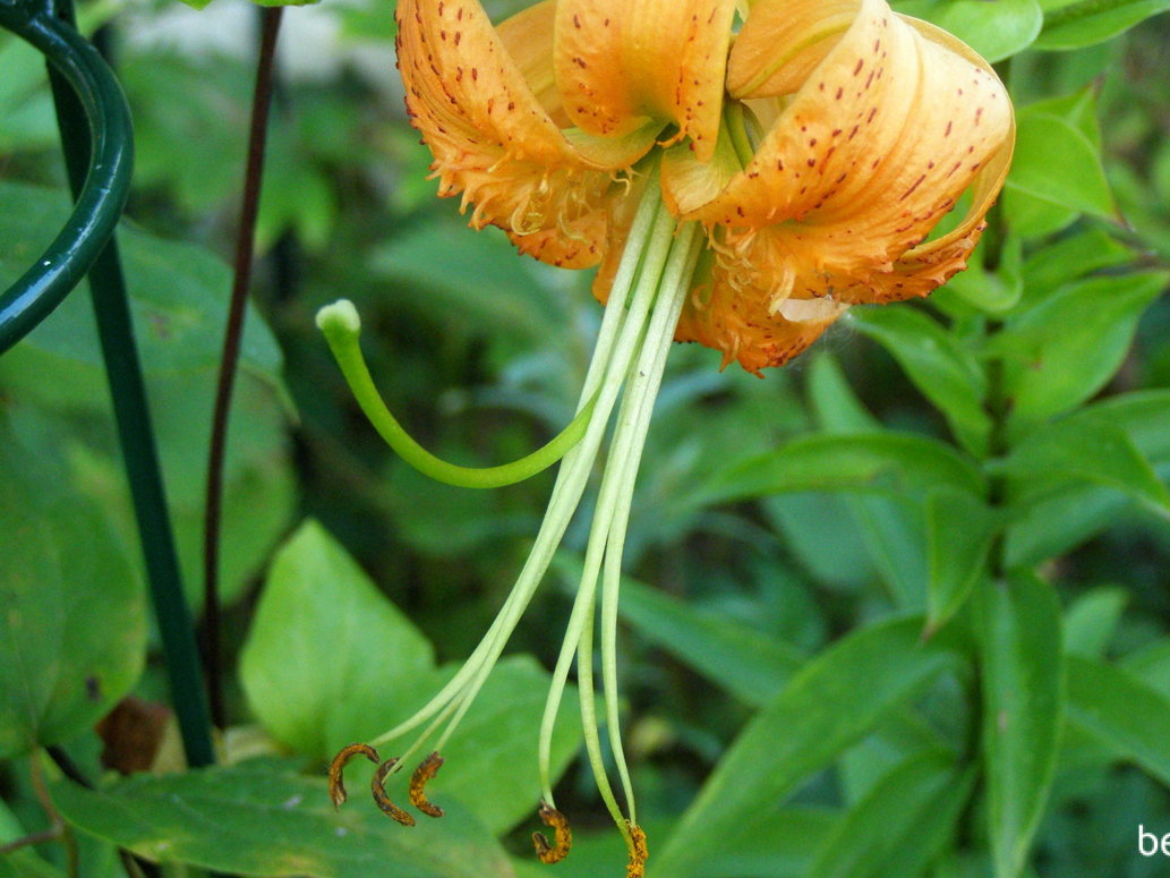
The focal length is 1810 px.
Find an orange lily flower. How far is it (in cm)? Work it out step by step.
Location: (715, 101)
Opposite edges: (402, 0), (984, 210)
Size in pixels = √((984 − 402)² + (210 − 0)²) = 619 px
True size ≈ 7.0 cm
Depth = focal length × true size / size in pixels = 1810 × 7.0 / 619 = 20.5 cm
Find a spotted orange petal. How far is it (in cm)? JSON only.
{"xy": [854, 138], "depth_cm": 19.6}
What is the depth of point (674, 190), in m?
0.216
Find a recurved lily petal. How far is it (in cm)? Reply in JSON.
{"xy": [502, 90], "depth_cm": 20.4}
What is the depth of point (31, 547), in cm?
23.6
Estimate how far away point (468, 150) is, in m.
0.215
